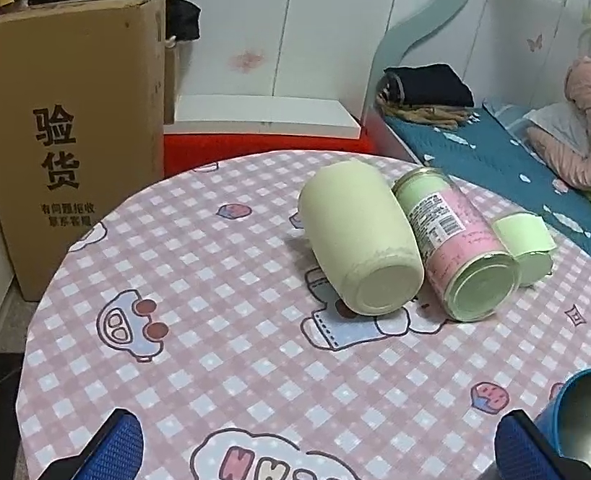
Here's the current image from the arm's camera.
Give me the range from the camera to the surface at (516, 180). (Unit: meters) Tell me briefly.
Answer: Seen from the camera, the surface at (516, 180) lies at a depth of 1.317 m.
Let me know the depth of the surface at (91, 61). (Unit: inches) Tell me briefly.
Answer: The surface at (91, 61) has a depth from the camera of 33.6 in.
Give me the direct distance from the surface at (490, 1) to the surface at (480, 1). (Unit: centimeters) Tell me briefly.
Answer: As the crow flies, the surface at (490, 1) to the surface at (480, 1) is 4.9 cm.
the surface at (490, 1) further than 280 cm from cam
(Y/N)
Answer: N
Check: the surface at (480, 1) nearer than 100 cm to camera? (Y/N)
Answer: N
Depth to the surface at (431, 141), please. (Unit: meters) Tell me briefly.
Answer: The camera sees the surface at (431, 141) at a depth of 1.440 m.
